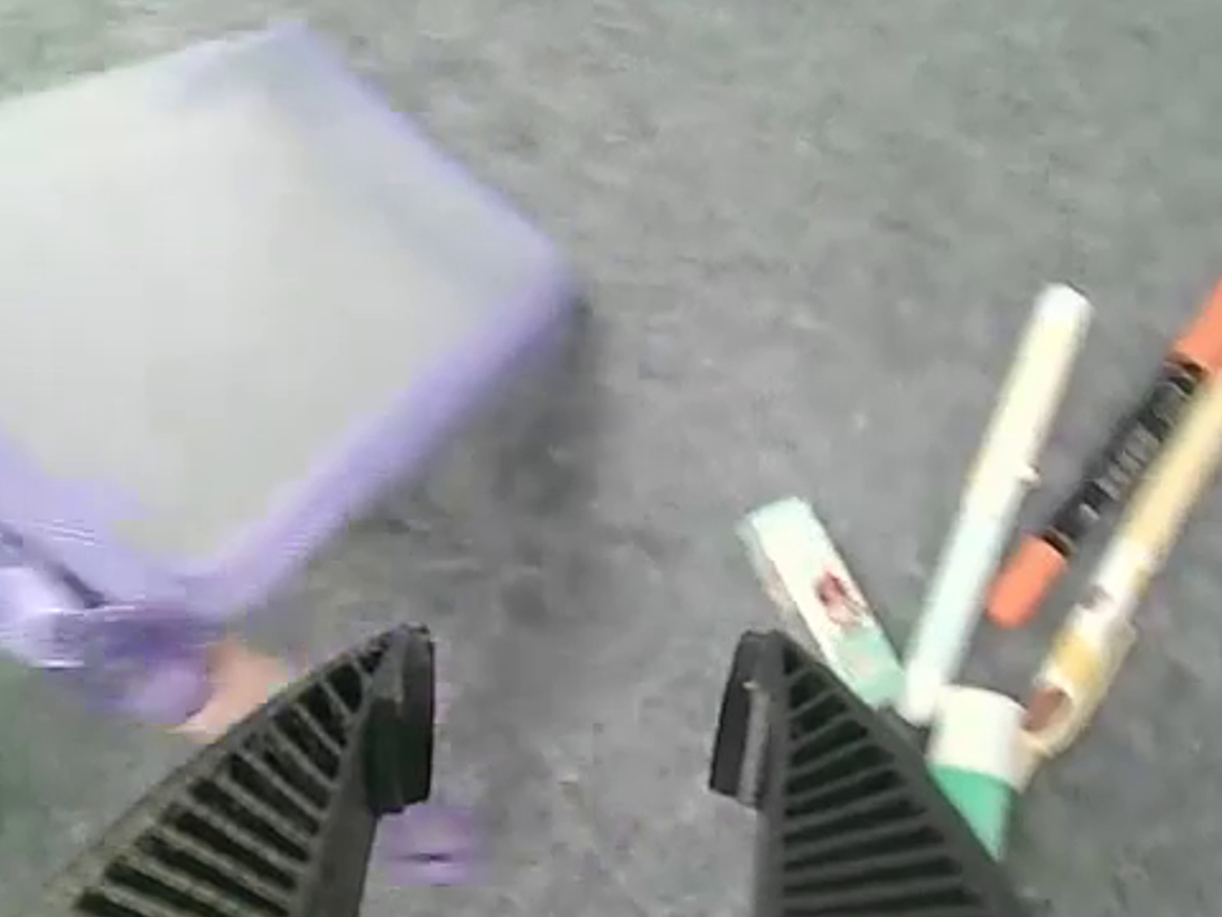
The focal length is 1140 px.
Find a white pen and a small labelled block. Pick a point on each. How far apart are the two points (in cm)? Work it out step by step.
White pen: pixel (996, 492), depth ≈ 33.1 cm
Small labelled block: pixel (810, 584), depth ≈ 31.7 cm
Offset in the image plane ≈ 6.2 cm
Depth offset = 33.1 − 31.7 = 1.4 cm
Total distance = √(offset in the image plane² + depth offset²) = √(6.2² + 1.4²) = 6.4 cm
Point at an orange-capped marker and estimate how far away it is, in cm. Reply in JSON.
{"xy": [1139, 444], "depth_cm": 34.2}
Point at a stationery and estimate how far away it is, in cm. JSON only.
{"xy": [1022, 556], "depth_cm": 32.8}
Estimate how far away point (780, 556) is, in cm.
31.9
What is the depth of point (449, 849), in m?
0.30
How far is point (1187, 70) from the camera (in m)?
0.39
